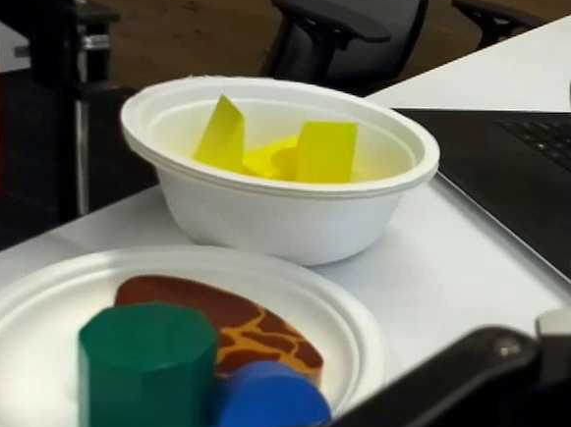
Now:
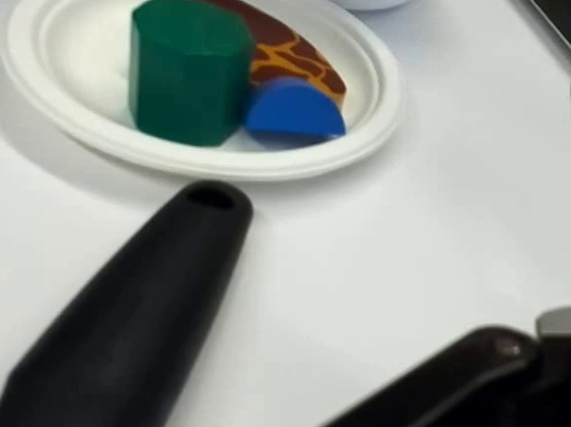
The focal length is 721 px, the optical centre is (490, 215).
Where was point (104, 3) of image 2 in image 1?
[47, 313]
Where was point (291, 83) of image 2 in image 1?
[264, 373]
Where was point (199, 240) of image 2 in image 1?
out of view
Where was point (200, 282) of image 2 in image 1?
out of view
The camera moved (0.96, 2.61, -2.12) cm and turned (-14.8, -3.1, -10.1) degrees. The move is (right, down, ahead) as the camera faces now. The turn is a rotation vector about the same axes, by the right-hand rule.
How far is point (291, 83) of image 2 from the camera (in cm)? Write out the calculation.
Same point in image 1: (264, 373)
Lens distortion: small
Corrected for the turn = (264, 373) rotated by (14.8, 3.1, 10.1) degrees = (302, 147)
Parallax in y = 147 - 83 = 64 px
Pixels from centre = 147 - 215 = -68 px
Depth = (focal length * move down - pixels from centre * move ahead) / parallax = (721 * 2.61 - (-68) * (-2.12)) / 64 = (1881.81 - 144.16) / 64 = 1737.65 / 64 = 27.2 cm
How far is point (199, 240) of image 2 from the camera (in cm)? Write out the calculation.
Same point in image 1: out of view, so can't triangulate
Depth ≈ 21.0 cm
